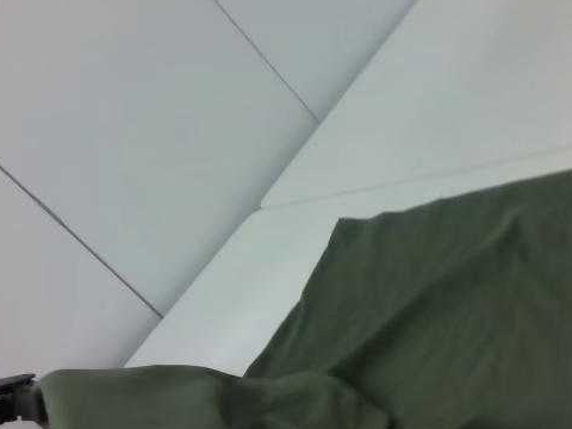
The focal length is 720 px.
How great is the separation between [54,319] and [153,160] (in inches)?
9.70

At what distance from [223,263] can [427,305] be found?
453mm

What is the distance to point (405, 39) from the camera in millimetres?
1096

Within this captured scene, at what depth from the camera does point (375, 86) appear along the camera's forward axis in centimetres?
103.9

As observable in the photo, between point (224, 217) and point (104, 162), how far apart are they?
188 millimetres

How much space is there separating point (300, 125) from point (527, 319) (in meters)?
0.680

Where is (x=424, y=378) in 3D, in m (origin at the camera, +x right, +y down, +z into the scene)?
(0.090, 0.107, 0.477)

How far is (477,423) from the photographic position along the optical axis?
0.423 metres

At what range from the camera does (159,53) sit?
0.987 m

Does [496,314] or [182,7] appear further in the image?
[182,7]

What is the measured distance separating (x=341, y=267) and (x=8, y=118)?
0.475m

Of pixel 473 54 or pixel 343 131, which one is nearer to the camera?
pixel 473 54

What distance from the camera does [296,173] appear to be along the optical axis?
100.9cm

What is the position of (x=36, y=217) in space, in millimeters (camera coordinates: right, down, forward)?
(-314, 4, 902)

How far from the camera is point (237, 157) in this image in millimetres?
1044

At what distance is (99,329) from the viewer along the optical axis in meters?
0.940

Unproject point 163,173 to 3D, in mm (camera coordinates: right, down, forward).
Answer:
(-168, -57, 988)

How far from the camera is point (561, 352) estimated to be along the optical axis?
16.64 inches

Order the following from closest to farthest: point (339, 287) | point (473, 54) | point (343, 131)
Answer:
point (339, 287)
point (473, 54)
point (343, 131)

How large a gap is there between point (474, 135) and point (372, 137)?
0.681ft

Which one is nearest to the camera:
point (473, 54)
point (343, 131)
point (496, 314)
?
point (496, 314)

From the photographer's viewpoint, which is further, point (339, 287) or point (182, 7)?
point (182, 7)

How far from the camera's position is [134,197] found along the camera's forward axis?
3.170ft
